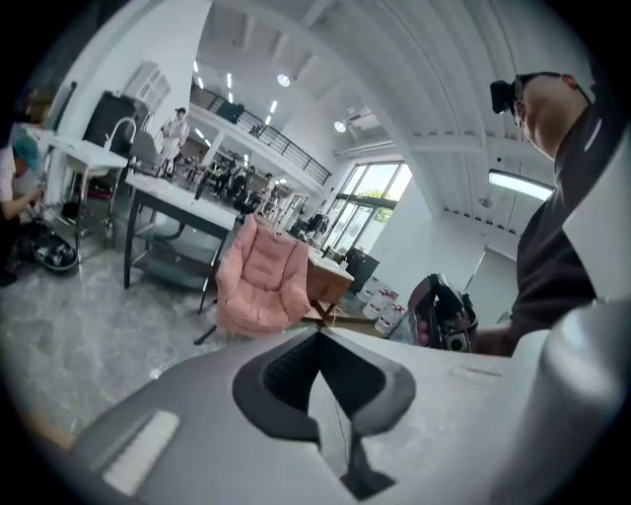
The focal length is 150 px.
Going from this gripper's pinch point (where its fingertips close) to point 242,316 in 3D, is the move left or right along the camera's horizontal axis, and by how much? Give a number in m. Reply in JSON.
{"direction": "left", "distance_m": 0.444}

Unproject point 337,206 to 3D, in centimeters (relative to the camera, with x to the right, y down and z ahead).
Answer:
(82.0, -202.5, 606.2)

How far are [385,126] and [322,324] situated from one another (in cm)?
261.4

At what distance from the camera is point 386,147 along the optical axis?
4221 mm

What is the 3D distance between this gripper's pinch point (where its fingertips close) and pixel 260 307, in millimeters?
944

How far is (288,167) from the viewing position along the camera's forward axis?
18.647ft

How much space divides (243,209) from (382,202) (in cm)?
394.5

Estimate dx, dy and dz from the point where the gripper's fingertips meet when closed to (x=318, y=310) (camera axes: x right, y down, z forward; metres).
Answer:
(0.002, 0.665, 1.740)

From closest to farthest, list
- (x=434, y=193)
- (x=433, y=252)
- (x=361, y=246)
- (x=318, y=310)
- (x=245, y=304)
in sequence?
1. (x=245, y=304)
2. (x=318, y=310)
3. (x=434, y=193)
4. (x=433, y=252)
5. (x=361, y=246)

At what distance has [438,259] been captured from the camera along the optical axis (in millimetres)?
2407

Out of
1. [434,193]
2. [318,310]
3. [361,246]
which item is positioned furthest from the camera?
[361,246]

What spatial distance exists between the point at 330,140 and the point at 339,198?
2.70 meters

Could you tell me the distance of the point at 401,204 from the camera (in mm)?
3462

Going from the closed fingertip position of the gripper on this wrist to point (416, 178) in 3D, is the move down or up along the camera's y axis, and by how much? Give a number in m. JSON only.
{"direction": "up", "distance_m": 1.299}

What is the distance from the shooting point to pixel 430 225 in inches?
107.37

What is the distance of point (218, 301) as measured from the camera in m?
0.76

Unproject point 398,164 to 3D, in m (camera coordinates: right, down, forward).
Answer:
(2.757, -3.103, 4.270)

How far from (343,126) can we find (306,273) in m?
6.05

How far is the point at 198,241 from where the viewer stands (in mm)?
1114

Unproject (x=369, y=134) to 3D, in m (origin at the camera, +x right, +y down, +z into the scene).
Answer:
(1.962, -4.631, 4.646)

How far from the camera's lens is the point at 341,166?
6.34 metres

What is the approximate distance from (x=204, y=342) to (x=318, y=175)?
23.189 feet

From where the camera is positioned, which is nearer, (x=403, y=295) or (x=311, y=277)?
(x=311, y=277)

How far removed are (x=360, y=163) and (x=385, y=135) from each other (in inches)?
65.80

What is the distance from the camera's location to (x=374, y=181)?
4.92 metres

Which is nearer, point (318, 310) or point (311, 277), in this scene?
point (311, 277)
